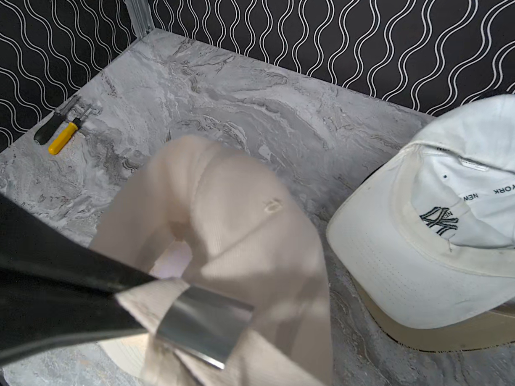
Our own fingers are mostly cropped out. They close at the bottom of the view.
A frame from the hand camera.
Seen from the wrist camera, the white cap near <494, 212> is offset from the fingertips by 291 mm right.
The forward distance from the fingertips along the approach axis to the white cap near <494, 212> is 213 mm.
